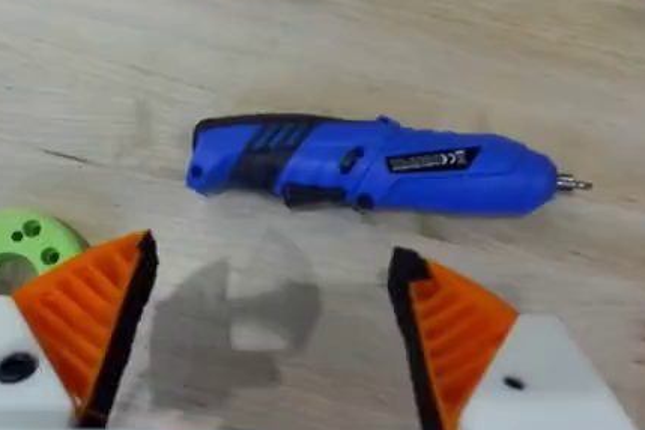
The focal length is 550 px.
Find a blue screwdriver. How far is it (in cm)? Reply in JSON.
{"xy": [317, 160], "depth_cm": 29.5}
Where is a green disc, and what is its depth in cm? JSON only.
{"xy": [9, 233], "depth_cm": 30.5}
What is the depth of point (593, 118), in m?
0.34
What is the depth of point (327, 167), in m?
0.29
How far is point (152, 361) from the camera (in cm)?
31.2
